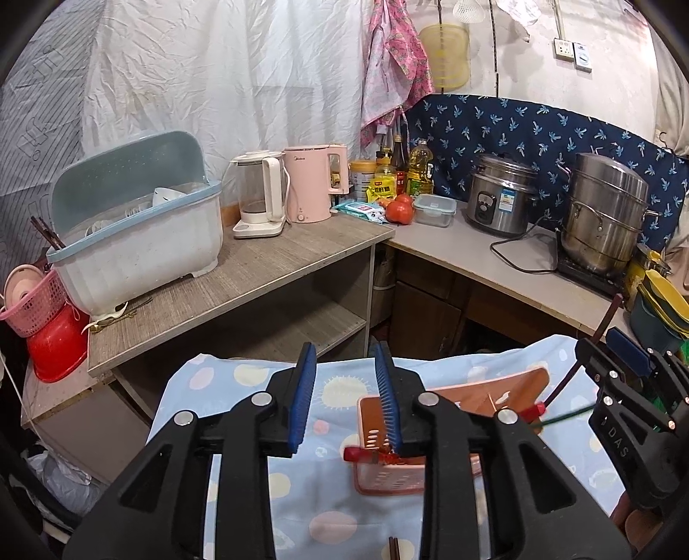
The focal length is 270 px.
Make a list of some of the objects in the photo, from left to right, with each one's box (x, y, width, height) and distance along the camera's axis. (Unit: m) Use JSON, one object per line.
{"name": "glass electric kettle", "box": [232, 150, 57, 88], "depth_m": 0.671}
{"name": "pink electric kettle", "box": [284, 144, 65, 80], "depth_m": 0.709}
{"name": "orange plastic basket", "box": [353, 367, 196, 129], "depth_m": 0.216}
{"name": "red tomato", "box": [385, 200, 29, 25], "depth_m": 0.840}
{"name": "cooking oil bottle", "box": [407, 139, 27, 57], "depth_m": 0.953}
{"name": "clear plastic container", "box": [413, 194, 44, 33], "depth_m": 0.821}
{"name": "silver rice cooker", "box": [466, 154, 71, 83], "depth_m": 0.711}

